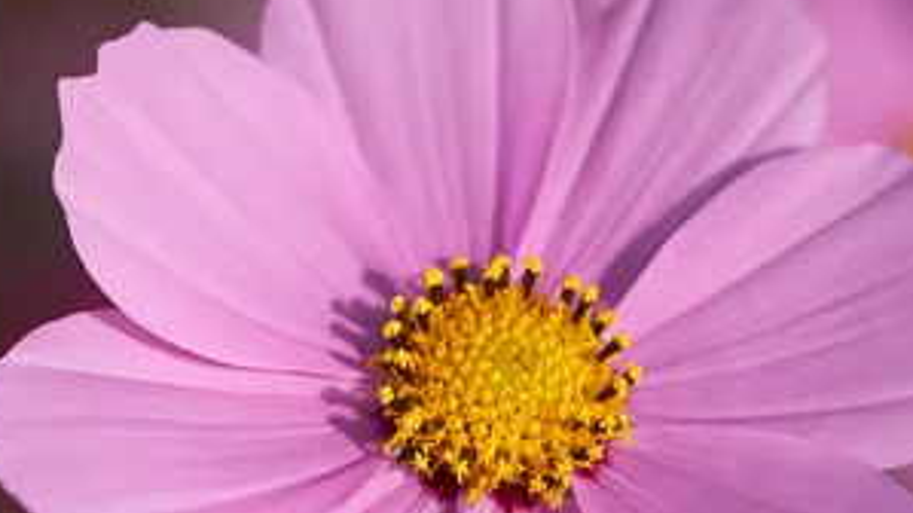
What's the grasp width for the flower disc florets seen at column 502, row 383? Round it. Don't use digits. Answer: two centimetres
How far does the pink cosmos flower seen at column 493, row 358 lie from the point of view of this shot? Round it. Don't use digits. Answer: twenty-three centimetres
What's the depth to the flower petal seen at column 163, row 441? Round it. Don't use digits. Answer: twenty-two centimetres
